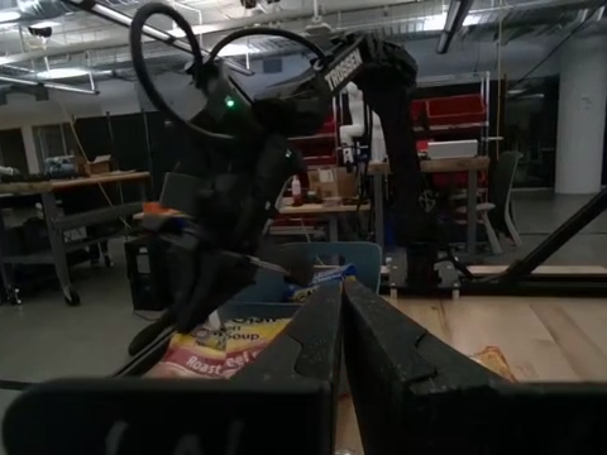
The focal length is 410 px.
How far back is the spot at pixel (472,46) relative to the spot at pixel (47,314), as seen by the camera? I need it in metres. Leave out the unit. 1.33
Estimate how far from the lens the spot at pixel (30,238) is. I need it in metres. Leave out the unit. 3.16
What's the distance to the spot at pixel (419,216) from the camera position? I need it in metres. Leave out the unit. 0.65
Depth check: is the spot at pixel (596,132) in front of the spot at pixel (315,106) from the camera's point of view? No
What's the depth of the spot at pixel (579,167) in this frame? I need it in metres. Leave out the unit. 4.02
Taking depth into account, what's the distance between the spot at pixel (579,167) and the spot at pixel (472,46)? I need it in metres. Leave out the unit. 1.64
